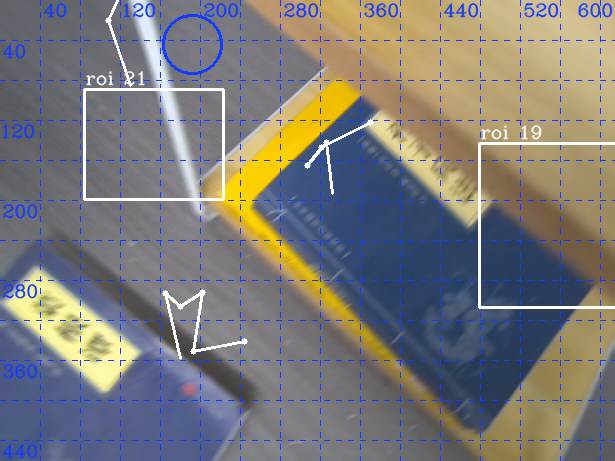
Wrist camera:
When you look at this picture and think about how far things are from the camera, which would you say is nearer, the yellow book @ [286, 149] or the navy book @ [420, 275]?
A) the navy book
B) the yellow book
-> A)
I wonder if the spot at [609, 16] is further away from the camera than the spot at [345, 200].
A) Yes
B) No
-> B)
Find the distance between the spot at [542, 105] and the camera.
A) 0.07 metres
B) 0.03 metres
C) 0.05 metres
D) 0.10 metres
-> D)
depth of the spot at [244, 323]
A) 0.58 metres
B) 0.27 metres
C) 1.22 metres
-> B)
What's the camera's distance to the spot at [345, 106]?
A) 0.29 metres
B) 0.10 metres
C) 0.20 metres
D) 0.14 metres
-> A)
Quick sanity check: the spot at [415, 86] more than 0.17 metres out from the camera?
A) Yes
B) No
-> B)
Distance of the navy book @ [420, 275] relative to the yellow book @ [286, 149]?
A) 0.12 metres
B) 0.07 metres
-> A)
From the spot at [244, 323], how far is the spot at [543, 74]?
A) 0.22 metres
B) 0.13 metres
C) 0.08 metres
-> A)
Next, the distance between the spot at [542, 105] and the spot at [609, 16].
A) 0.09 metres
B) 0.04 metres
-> B)
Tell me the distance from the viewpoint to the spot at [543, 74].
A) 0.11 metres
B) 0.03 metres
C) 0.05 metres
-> A)
